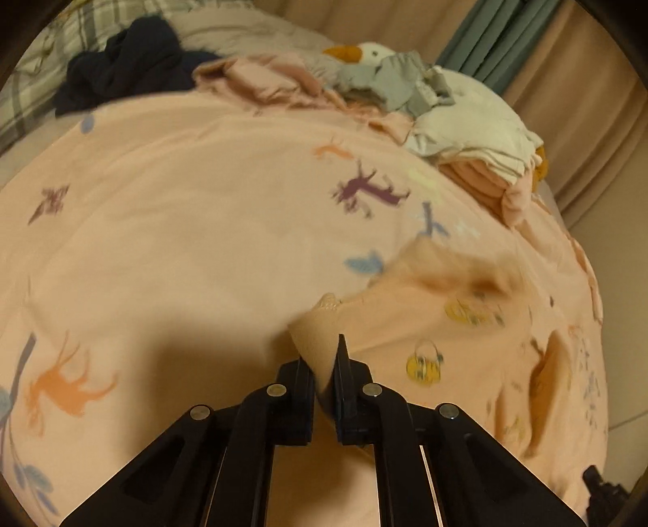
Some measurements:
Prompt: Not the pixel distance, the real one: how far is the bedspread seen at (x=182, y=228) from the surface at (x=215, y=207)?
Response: ~3.3 cm

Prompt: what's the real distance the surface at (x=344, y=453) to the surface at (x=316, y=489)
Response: ~2.7 cm

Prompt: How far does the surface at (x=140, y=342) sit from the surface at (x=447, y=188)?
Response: ~43.8 cm

